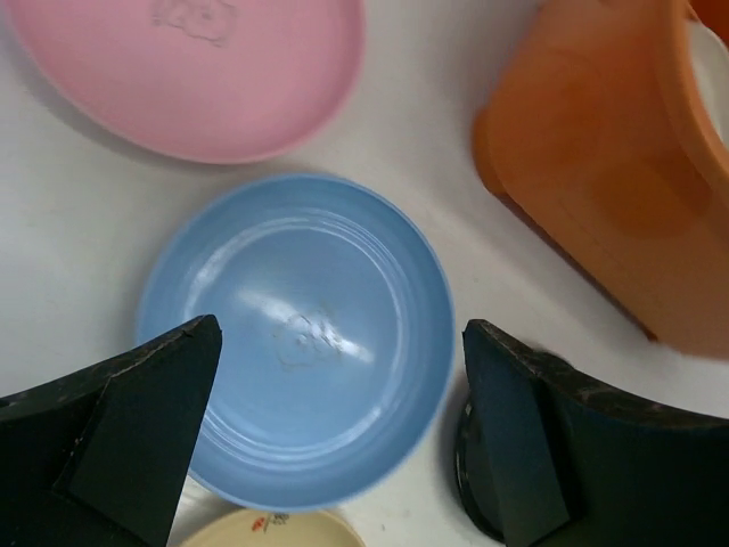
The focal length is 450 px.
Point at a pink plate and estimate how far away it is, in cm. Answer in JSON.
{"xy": [201, 80], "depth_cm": 27.2}
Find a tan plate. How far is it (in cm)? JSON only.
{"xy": [244, 529], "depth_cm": 26.0}
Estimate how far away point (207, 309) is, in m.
0.259
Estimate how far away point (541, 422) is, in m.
0.087
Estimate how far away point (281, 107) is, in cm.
29.3
